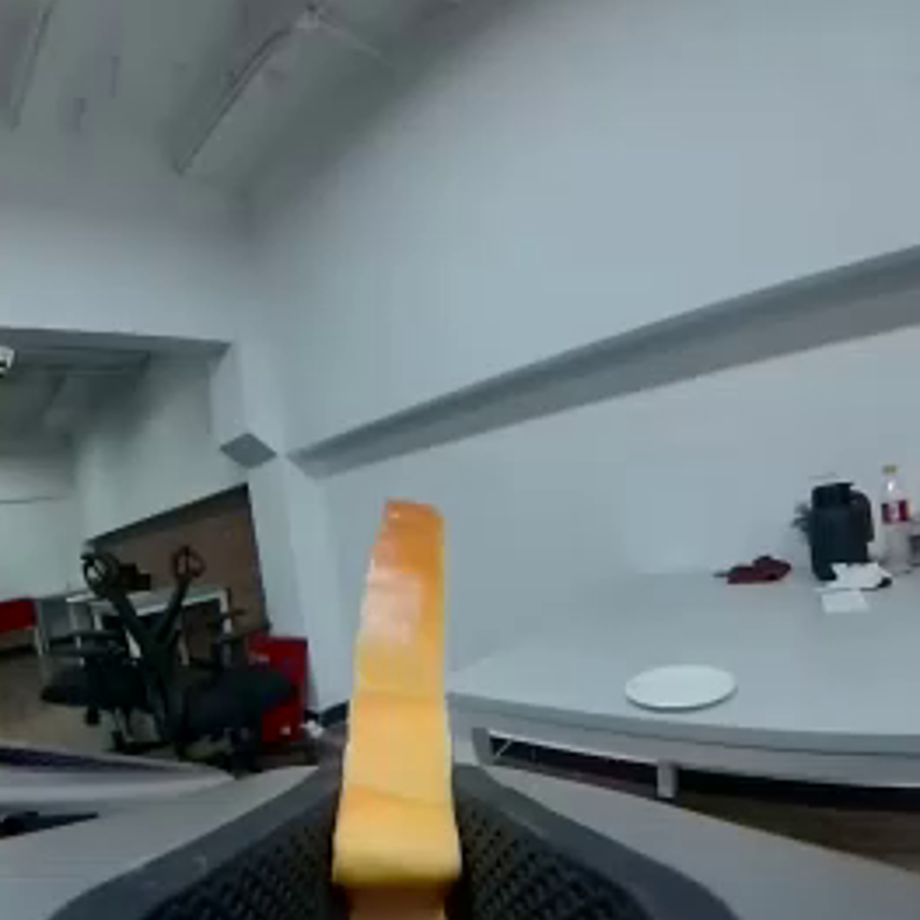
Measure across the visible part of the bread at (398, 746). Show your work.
Real size ≈ 2.2 cm
Edge pixels: (344, 746), (449, 746)
Apparent size = 449 − 344 = 105 px
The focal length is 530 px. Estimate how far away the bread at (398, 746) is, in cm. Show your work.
Distance = focal length × real size / apparent size = 530 × 2.2 / 105 = 11.1 cm
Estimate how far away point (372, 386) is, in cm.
211.0
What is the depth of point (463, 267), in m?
1.733
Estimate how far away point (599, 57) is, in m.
1.272
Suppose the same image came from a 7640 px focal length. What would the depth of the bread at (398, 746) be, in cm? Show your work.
Distance = focal length × real size / apparent size = 7640 × 2.2 / 105 = 160.1 cm
